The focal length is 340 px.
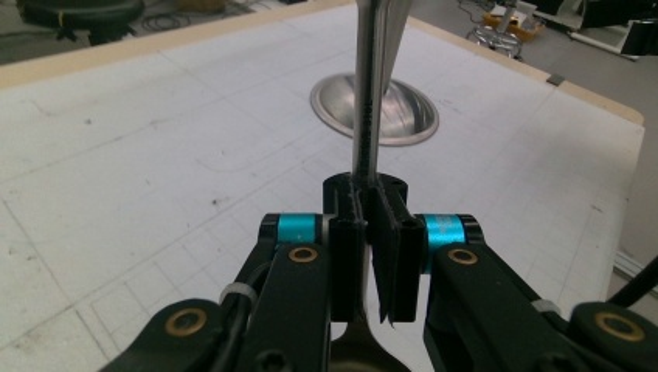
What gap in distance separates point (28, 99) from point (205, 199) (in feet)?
0.701

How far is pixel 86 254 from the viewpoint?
8.44 inches

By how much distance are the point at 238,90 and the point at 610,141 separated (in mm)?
447

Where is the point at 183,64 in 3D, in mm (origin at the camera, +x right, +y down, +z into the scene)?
(-171, -144, 395)

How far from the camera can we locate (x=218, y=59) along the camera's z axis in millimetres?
414

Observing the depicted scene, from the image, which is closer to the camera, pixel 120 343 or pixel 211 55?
pixel 120 343

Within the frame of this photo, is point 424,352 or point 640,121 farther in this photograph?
point 640,121

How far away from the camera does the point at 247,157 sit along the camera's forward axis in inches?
11.77

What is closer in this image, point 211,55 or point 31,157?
point 31,157

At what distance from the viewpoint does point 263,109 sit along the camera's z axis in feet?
1.161

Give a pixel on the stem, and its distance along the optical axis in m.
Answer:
[367, 117], 0.090 m

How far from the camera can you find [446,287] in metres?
0.065

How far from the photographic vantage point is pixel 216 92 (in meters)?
0.364

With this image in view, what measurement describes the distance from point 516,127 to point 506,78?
136mm

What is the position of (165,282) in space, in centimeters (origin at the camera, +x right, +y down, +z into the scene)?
(-10.2, 6.1, 20.9)

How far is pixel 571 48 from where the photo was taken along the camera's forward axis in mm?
2447

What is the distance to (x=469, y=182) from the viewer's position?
31.7cm

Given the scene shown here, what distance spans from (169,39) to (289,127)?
0.236m
